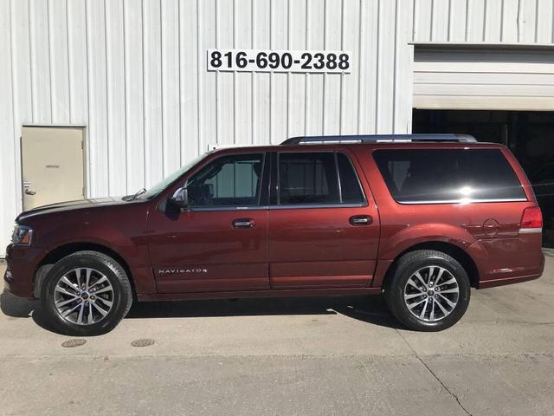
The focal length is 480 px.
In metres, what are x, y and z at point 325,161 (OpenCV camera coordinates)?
(0.48, -0.47, 4.86)

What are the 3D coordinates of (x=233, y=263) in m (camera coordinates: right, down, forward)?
(-0.42, 0.53, 4.64)

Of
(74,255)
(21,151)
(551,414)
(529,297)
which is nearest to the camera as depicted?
(551,414)

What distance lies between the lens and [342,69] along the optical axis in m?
8.32

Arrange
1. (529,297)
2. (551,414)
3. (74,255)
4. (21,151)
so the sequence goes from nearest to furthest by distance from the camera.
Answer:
(551,414)
(74,255)
(529,297)
(21,151)

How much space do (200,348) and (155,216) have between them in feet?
4.28

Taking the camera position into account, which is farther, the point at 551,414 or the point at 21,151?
the point at 21,151

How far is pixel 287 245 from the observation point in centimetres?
465

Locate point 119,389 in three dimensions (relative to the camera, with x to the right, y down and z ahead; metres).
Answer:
(-1.19, 1.36, 3.62)

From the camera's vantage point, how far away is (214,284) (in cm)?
468

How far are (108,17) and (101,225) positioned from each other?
4937 mm

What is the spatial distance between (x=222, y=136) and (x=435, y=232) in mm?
4638

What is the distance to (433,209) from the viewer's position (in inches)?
186

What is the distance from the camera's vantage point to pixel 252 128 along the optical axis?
834 centimetres

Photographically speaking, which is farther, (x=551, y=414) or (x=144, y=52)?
(x=144, y=52)

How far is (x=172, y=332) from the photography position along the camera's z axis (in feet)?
15.8

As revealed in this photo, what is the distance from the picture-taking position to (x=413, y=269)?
473 cm

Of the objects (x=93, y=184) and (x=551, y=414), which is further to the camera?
(x=93, y=184)

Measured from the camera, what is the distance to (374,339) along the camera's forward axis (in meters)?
4.65

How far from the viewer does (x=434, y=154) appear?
490 cm

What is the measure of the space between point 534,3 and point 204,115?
6066 millimetres

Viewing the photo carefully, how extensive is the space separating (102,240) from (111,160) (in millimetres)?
4014

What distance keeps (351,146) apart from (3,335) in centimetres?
393
